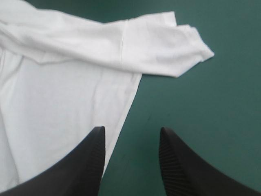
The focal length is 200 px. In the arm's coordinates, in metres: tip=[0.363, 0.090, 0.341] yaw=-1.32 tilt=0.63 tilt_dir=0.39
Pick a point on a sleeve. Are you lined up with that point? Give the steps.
Sleeve: at (163, 45)
Spot straight below the gripper: (143, 142)
Error right in the picture ≈ 0.038 m
Error up in the picture ≈ 0.186 m
Picture right, in the arm's axes = (cos(yaw), sin(yaw)) = (cos(-1.32), sin(-1.32)) = (0.248, -0.969)
Picture up, in the arm's axes = (-sin(yaw), cos(yaw)) = (0.969, 0.248)
Move = error right × picture right + error up × picture up = 0.038 × (0.248, -0.969) + 0.186 × (0.969, 0.248) = (0.190, 0.009) m
Goal = tip + move = (0.363, 0.090) + (0.190, 0.009) = (0.553, 0.099) m
Length of the move = √(0.190² + 0.009²) = 0.190 m
Lined up (within 0.02 m)? 0.190 ≥ 0.02, so no
